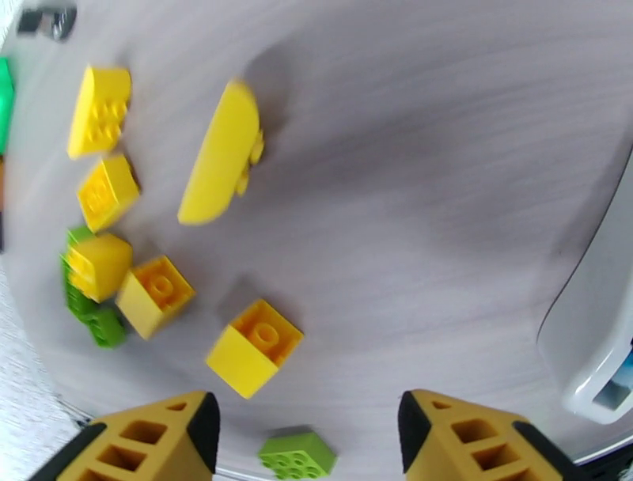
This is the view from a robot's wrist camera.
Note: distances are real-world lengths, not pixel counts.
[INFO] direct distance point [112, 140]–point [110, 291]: 10.6 cm
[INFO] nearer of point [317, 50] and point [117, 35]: Point [317, 50]
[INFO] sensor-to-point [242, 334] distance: 15.2 cm
